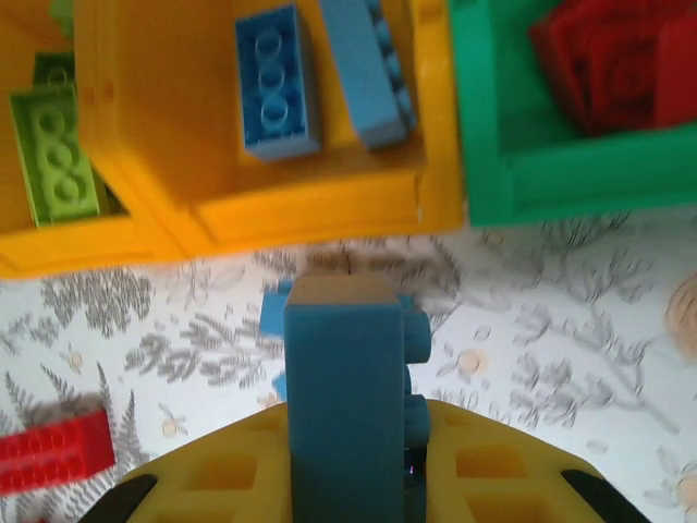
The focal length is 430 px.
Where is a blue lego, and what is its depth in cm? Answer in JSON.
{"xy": [376, 93], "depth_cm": 16.7}
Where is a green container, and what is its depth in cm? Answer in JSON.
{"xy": [534, 169], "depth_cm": 13.7}
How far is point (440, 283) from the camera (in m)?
0.19
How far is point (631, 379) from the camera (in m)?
0.17
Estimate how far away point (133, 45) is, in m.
0.16
